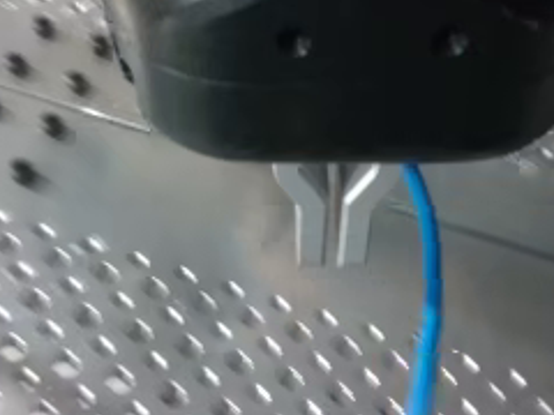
### Roughly how far is the spot at (261, 330) from the spot at (238, 381) in the actual scene? Give it in millimetres.
24 millimetres.

### Roughly how far is the spot at (402, 386) from the spot at (153, 291) in the actual scene? Give it in millimetres.
105 millimetres.

### Roughly how far is the spot at (231, 293) from the spot at (118, 88) in the actual scene? Give it in millimetres.
125 millimetres.

### What depth does the camera see the spot at (231, 293) at? Give it in millimetres.
286 millimetres.

